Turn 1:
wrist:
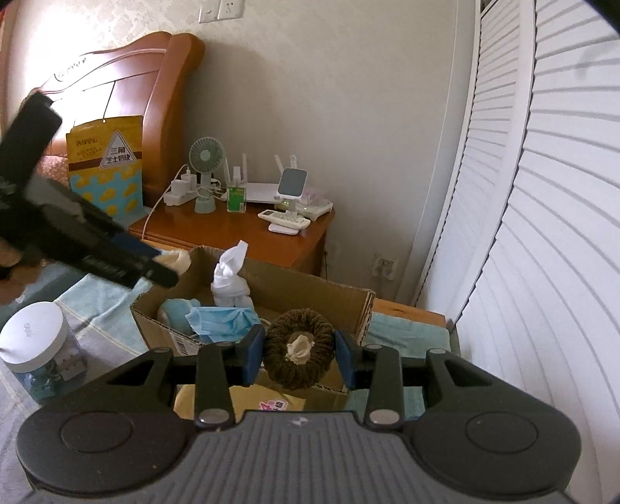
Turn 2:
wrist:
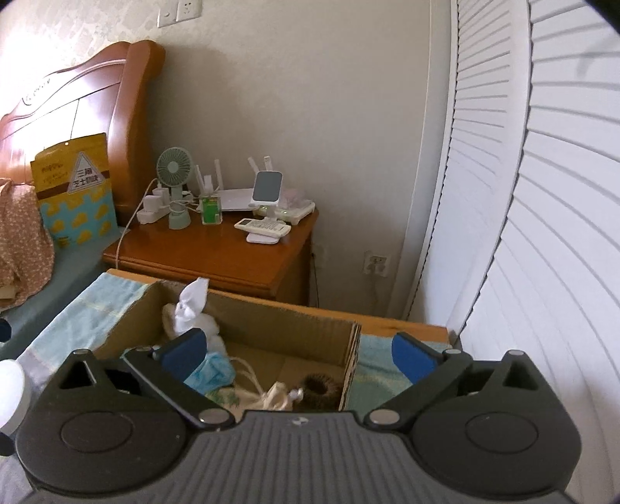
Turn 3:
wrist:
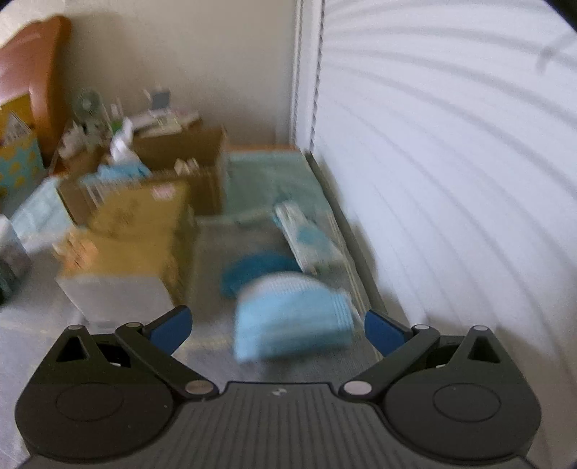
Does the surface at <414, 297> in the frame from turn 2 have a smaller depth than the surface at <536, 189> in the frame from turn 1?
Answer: No
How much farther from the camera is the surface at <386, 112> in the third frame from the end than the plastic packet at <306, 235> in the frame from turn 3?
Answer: 49.9 cm
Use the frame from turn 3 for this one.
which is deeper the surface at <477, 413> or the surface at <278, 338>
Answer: The surface at <278, 338>
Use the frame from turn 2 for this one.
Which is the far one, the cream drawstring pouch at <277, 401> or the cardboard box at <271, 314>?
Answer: The cardboard box
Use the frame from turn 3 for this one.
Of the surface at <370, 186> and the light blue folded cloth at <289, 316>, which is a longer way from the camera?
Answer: The surface at <370, 186>
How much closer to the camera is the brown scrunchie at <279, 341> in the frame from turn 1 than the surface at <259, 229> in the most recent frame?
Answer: 15.5 cm
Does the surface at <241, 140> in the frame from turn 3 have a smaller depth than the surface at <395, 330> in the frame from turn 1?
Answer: No
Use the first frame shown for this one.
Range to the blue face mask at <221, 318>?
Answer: 28.0 cm
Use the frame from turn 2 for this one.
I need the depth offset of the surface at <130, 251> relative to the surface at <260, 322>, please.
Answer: 32.8 cm
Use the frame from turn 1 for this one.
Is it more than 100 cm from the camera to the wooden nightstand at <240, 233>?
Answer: No
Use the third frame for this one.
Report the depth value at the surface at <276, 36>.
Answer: 71.9 cm
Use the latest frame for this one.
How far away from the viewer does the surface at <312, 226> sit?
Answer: 24.9 cm
